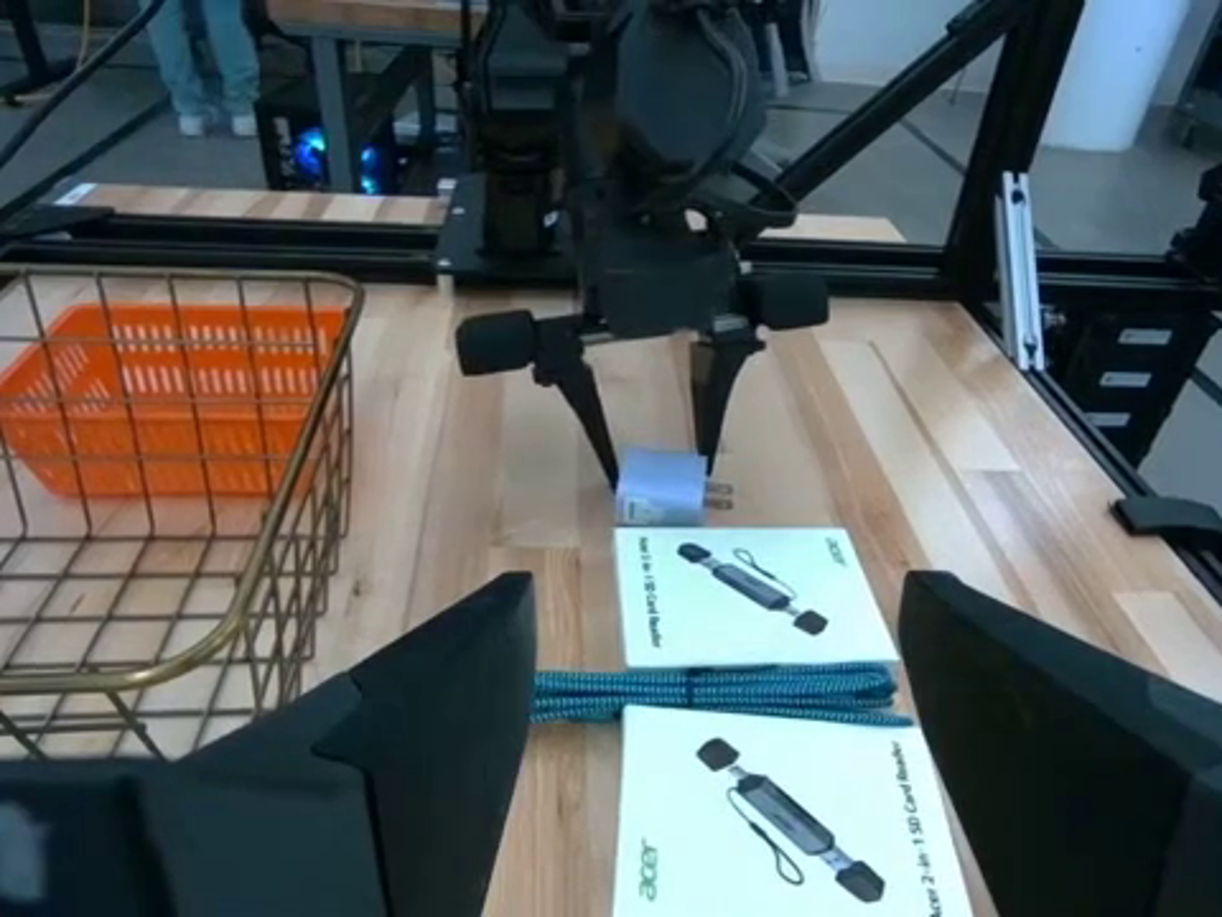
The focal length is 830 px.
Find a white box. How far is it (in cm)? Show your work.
Location: (739, 597)
Edge pixels: (622, 597), (871, 597)
Size in the image = 871 - 622 = 249 px
Physical size ~ 11.4 cm
Depth = focal length * physical size / size in the image = 830 * 11.4 / 249 = 38.0 cm
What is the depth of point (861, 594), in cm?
37.7
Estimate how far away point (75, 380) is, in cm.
43.5
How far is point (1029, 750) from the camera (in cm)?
7.6
